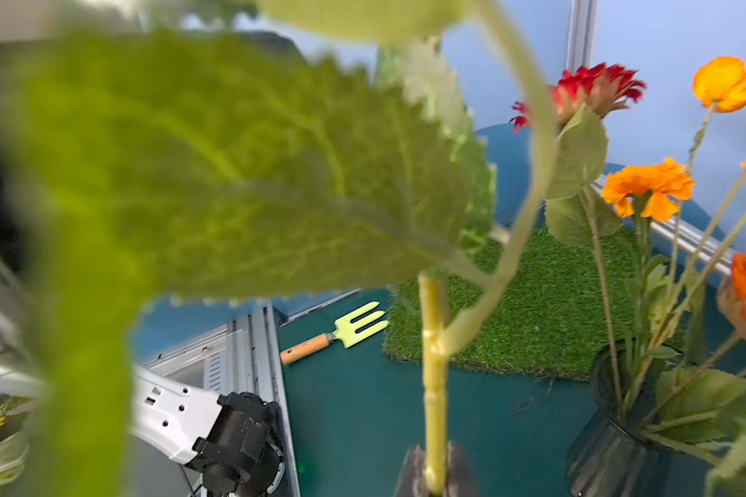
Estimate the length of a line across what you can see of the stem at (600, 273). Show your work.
Physical size: about 18.6 cm
Endpoints: (587, 186), (621, 404)
Apparent size = sqrt((621 - 587)^2 + (404 - 186)^2) = 221 px
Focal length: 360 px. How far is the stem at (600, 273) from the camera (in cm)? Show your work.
Distance = focal length * physical size / apparent size = 360 * 18.6 / 221 = 30.3 cm
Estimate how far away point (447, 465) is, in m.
0.08
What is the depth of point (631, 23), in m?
0.64
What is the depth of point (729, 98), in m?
0.36
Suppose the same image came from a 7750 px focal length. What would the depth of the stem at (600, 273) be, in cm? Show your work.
Distance = focal length * physical size / apparent size = 7750 * 18.6 / 221 = 652.3 cm
